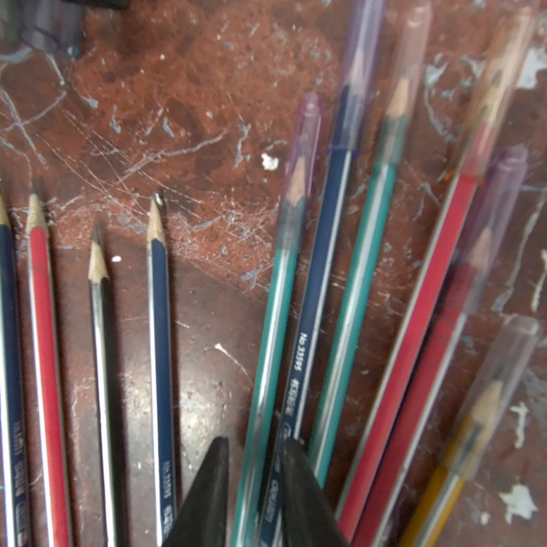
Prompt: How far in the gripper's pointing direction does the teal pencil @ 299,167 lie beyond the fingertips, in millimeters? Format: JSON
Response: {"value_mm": 45}

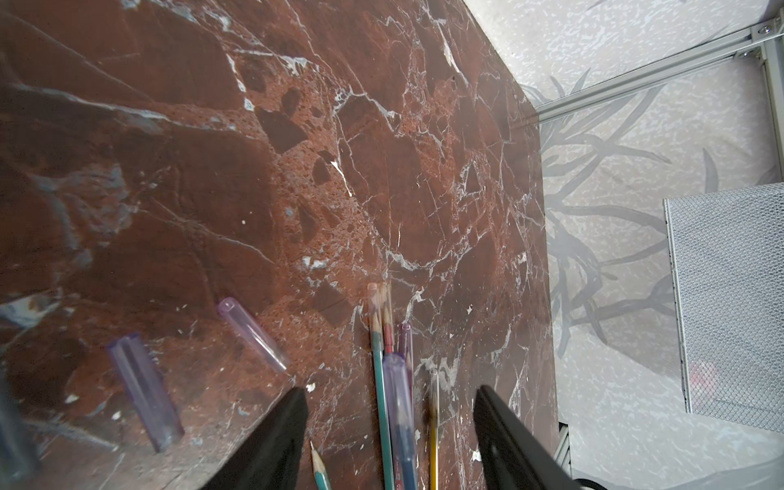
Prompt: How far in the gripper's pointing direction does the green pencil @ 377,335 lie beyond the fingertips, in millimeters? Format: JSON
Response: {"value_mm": 91}

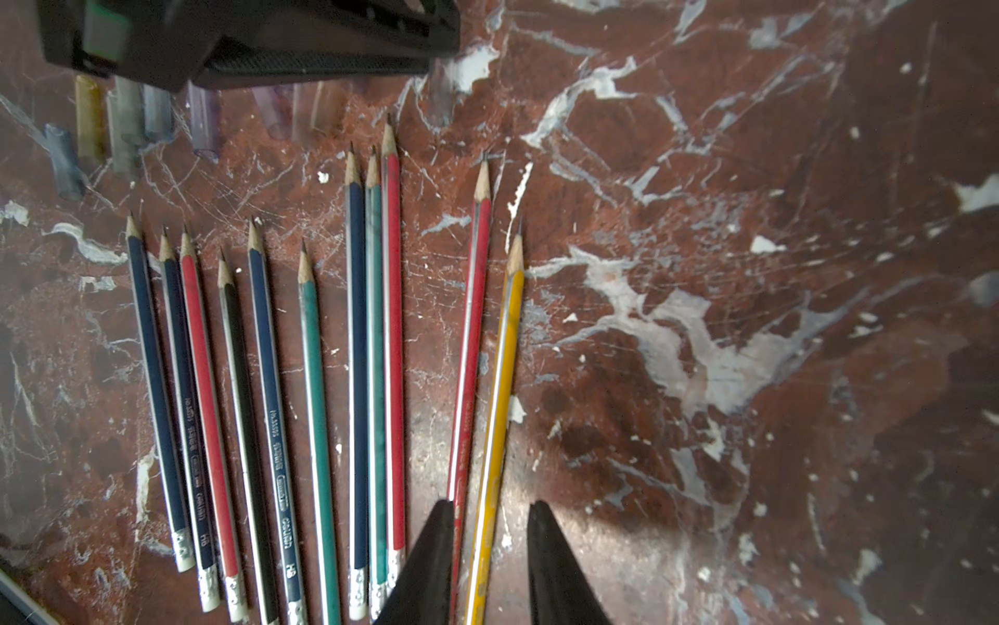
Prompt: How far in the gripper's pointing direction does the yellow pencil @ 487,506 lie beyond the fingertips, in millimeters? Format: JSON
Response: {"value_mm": 27}

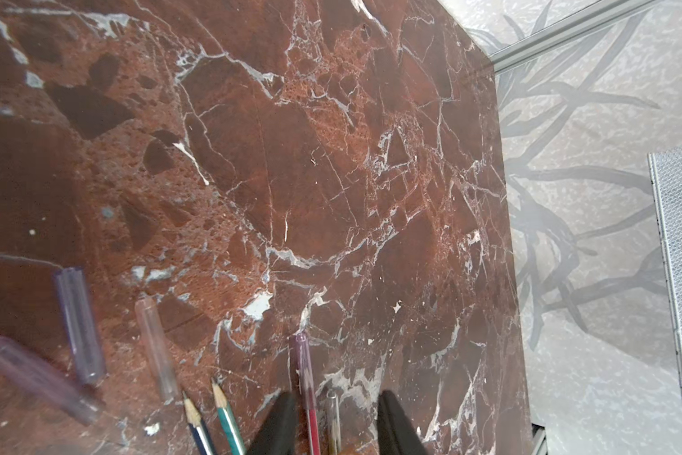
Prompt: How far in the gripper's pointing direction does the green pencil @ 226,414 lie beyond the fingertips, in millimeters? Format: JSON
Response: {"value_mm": 47}

